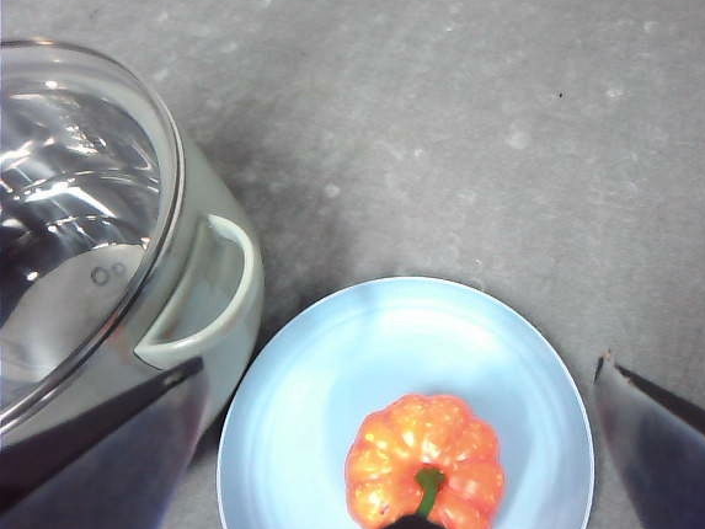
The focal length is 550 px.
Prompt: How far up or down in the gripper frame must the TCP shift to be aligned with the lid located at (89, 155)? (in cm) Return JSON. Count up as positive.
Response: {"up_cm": 1}

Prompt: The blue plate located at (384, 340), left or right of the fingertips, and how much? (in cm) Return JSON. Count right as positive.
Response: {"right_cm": -1}

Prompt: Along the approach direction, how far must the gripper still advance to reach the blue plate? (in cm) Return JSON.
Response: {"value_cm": 19}

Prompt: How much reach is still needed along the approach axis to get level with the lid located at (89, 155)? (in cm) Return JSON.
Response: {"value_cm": 24}

